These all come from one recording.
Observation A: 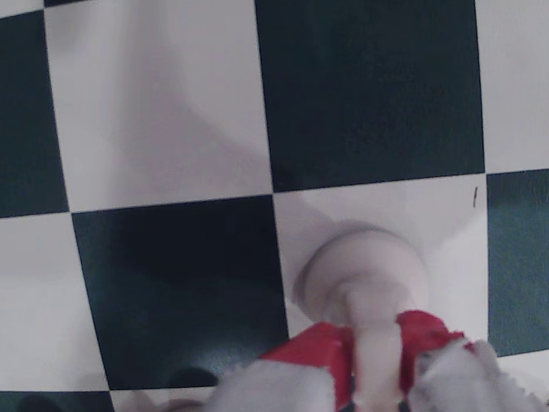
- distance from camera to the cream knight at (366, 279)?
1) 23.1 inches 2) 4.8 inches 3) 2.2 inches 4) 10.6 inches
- 2
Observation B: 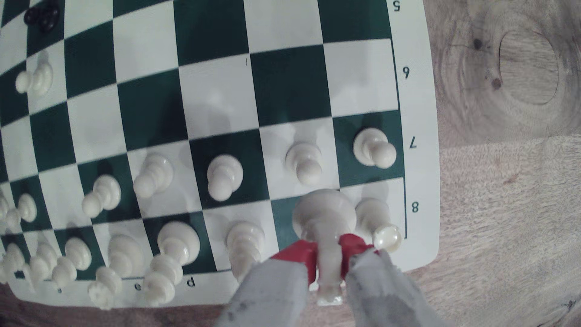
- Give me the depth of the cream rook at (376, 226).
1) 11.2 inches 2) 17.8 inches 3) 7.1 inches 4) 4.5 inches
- 3
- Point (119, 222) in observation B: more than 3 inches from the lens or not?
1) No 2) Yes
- 2
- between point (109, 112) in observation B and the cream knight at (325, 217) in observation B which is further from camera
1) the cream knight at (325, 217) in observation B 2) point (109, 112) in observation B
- 2
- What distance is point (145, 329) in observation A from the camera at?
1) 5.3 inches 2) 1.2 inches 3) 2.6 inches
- 1
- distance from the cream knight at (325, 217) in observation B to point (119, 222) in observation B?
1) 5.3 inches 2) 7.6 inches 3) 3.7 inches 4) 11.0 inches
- 1
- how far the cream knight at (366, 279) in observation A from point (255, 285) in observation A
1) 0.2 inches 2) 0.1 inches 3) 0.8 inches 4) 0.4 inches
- 3
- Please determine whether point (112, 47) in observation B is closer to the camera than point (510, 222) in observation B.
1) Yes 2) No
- 1
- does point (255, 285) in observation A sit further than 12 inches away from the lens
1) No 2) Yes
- 1
